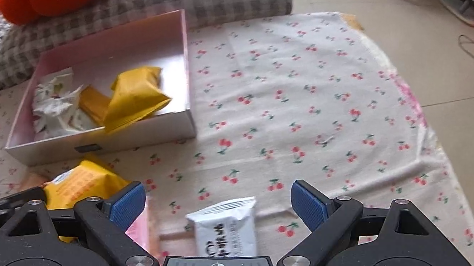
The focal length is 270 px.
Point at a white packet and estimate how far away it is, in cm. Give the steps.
Pixel: (227, 227)
Edges: (193, 229), (255, 226)
Size in the image = √((255 - 193)² + (229 - 226)²) = 62 px
True size ≈ 4.9 cm
Depth = focal length · true size / size in the image = 270 · 4.9 / 62 = 21.3 cm
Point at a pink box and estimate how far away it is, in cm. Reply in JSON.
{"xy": [111, 140], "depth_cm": 25.7}
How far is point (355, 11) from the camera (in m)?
0.894
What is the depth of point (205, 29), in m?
0.383
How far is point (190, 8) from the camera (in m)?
0.373
